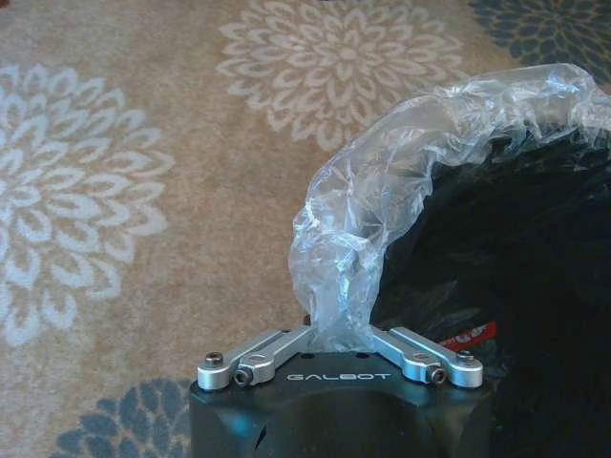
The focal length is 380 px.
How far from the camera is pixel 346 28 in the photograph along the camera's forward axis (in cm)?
70.4

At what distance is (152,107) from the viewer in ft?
1.898

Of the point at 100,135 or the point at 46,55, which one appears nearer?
the point at 100,135

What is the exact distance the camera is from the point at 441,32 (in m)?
0.726

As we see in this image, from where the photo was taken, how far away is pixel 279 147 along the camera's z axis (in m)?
0.569

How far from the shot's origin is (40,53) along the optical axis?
60.1 cm

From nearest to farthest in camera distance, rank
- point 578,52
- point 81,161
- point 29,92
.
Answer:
point 81,161, point 29,92, point 578,52

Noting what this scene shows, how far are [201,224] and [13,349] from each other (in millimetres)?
249

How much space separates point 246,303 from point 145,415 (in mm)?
160

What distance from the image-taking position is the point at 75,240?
1.559 ft

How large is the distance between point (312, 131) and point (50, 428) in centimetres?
49.9

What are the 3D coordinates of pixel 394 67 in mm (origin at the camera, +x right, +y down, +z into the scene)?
(158, -300, 671)

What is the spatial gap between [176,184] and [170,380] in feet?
0.847

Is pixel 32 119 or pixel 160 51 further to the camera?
pixel 160 51

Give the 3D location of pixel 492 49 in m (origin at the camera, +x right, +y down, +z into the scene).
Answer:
(0.358, -0.358, 0.720)

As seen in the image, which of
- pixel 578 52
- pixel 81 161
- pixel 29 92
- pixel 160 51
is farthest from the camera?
pixel 578 52

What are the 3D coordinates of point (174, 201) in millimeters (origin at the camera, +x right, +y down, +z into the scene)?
(-181, -44, 513)

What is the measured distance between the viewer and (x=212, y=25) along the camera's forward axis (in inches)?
26.41

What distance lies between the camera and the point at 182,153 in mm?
548

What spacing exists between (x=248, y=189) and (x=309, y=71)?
261mm

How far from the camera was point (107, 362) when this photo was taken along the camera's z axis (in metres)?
0.419

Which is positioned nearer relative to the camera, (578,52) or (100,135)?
(100,135)

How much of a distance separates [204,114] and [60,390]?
0.412 meters
